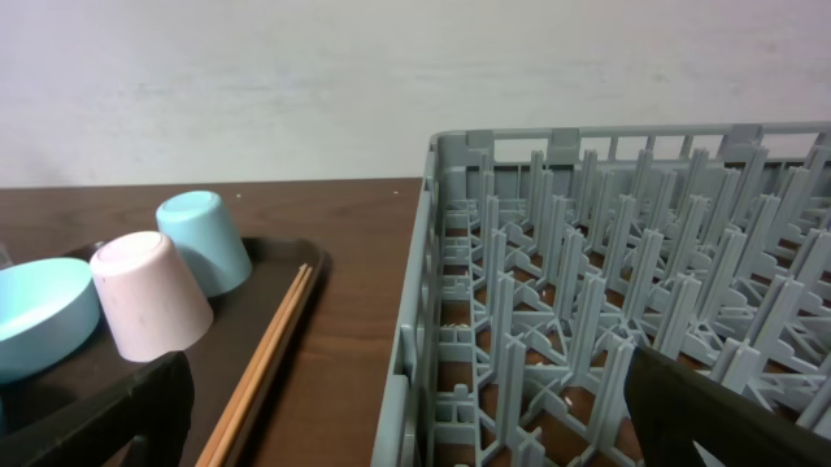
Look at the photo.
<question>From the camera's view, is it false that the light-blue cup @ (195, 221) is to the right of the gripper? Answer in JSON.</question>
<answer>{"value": "yes"}</answer>
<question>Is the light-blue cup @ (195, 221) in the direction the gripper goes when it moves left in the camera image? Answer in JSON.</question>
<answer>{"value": "yes"}</answer>
